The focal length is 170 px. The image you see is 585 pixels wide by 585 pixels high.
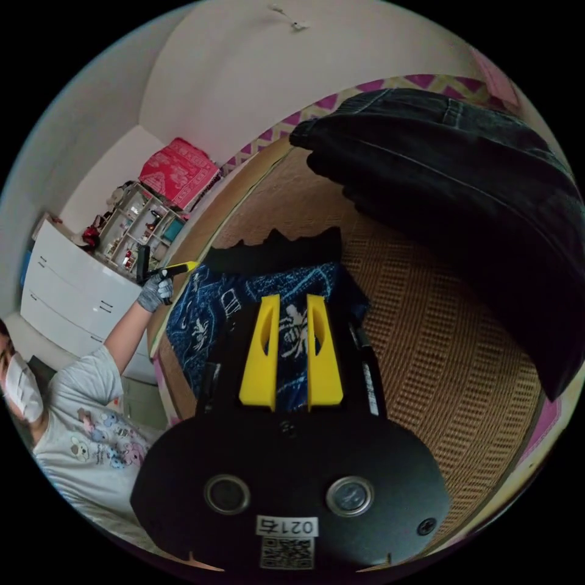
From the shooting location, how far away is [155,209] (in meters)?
2.091

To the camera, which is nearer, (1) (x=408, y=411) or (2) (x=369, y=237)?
(1) (x=408, y=411)

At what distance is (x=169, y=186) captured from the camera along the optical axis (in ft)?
6.239

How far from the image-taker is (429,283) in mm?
184

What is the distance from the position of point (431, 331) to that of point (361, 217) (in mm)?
237

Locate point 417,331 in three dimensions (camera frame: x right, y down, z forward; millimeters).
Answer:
(146, 40, 174)

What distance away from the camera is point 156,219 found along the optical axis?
2.162m

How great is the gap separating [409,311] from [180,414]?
59.1cm

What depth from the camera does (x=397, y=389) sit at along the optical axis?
16.2cm

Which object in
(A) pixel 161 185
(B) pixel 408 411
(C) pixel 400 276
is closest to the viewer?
(B) pixel 408 411

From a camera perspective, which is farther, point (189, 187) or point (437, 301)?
point (189, 187)

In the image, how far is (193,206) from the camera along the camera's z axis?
2249 mm

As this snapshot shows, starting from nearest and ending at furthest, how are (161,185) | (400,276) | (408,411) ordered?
(408,411)
(400,276)
(161,185)

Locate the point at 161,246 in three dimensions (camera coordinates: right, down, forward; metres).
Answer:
(-2.296, -0.880, 2.354)

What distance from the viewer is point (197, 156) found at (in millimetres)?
1943

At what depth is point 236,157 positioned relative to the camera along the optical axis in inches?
76.45

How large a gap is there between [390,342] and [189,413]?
47.5 centimetres

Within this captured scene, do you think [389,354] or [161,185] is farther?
[161,185]

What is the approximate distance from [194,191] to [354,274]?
117.40 inches

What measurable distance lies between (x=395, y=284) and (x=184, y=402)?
552 millimetres

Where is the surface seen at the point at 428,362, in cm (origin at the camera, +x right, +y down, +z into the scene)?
(15.0, 7.2, 15.3)

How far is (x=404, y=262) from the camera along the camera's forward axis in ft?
0.705

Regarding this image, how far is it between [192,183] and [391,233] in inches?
119.49
